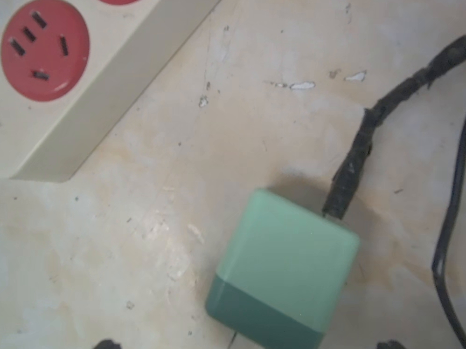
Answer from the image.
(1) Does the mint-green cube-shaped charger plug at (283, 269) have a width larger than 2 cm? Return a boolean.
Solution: True
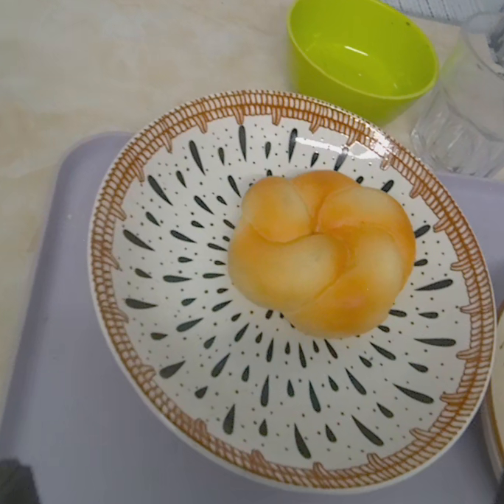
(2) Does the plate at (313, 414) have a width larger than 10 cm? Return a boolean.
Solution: True
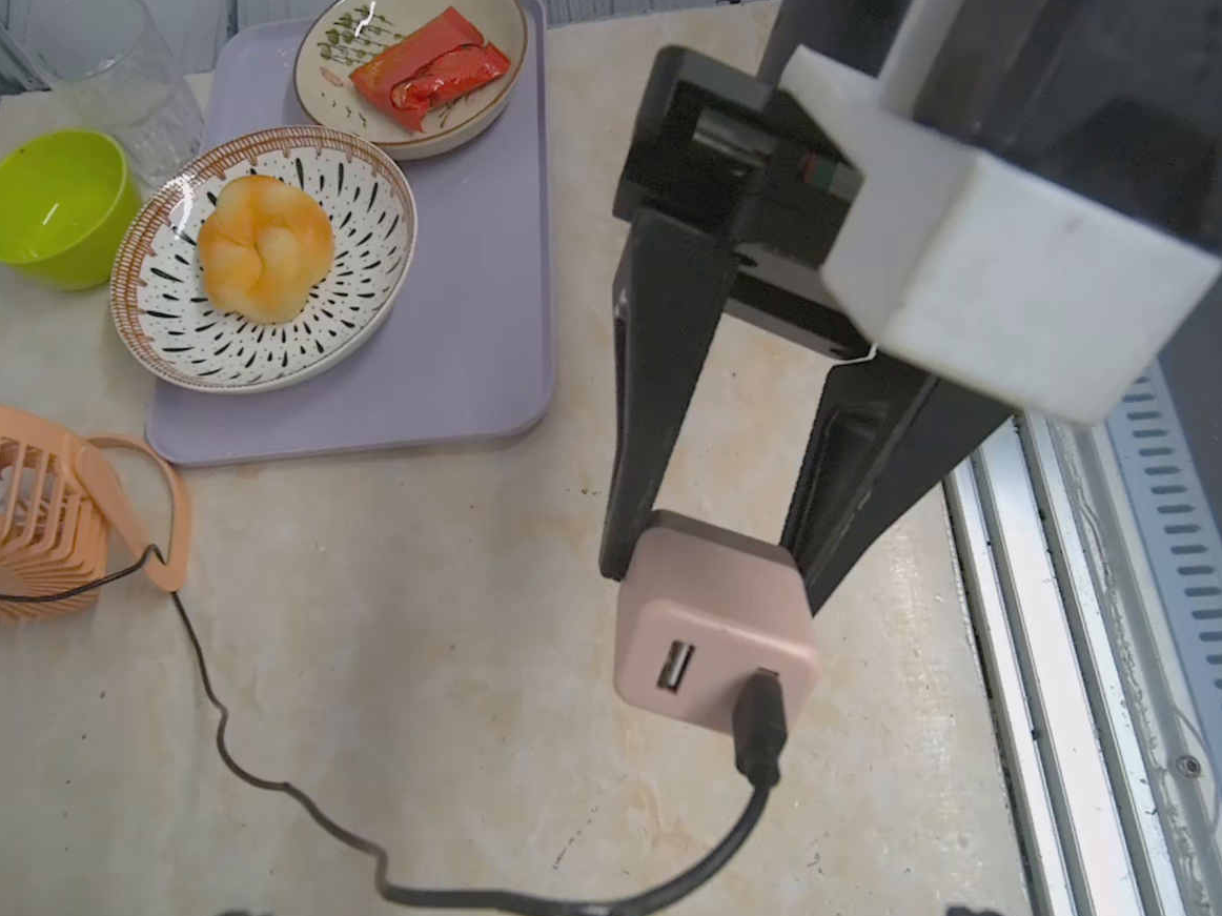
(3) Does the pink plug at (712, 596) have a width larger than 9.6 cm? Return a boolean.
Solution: False
